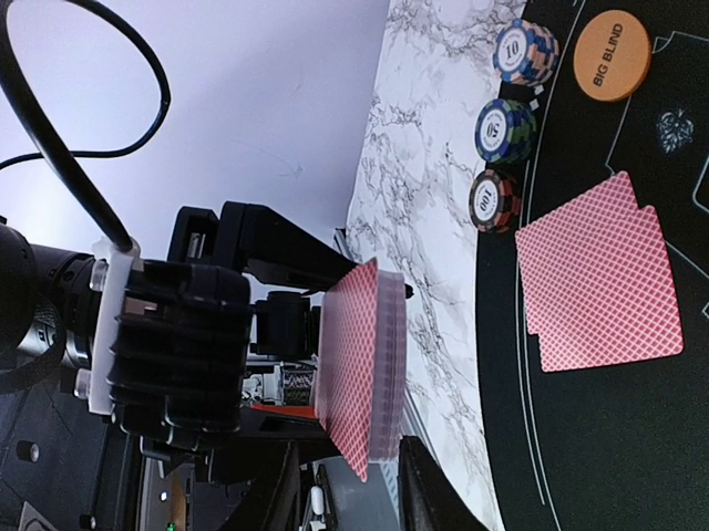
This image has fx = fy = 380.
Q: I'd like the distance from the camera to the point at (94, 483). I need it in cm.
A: 334.7cm.
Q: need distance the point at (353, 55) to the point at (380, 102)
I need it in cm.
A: 11.1cm.
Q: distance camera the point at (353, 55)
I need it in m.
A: 0.517m.
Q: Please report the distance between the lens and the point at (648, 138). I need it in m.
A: 0.123m.
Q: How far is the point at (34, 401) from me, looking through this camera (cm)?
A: 304.0cm.
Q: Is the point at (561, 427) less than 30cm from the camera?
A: Yes.
